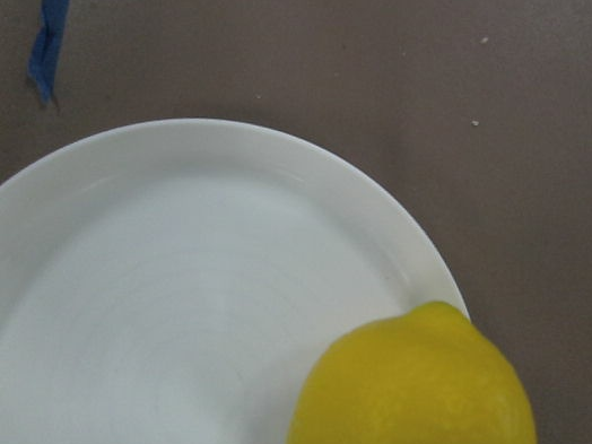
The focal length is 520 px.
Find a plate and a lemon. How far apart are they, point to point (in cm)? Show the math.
Plate: at (186, 259), depth ≈ 18.2 cm
Lemon: at (410, 390), depth ≈ 13.5 cm
Offset in the image plane ≈ 7.9 cm
Depth offset = 18.2 - 13.5 = 4.7 cm
Straight-line distance = √(offset in the image plane² + depth offset²) = √(7.9² + 4.7²) = 9.2 cm
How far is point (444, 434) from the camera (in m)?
0.130
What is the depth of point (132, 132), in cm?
17.2
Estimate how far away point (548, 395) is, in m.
0.188
